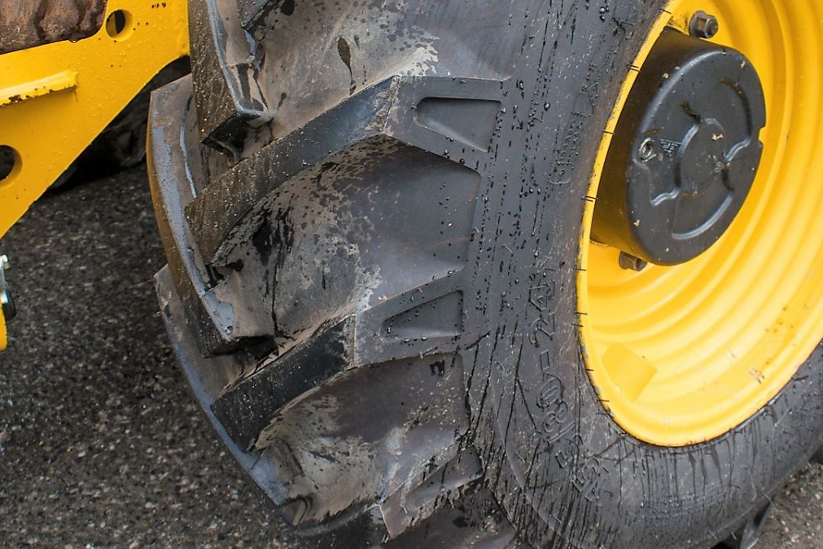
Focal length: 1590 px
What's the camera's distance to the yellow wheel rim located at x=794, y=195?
Somewhere near 80.1in.
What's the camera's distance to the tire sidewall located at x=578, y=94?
Somewhere near 59.0in.
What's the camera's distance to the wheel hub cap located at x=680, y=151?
Somewhere near 68.6in.
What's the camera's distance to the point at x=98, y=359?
Somewhere near 91.4in.
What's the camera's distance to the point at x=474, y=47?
Somewhere near 57.3in.
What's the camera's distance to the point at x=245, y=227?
Somewhere near 60.1in.
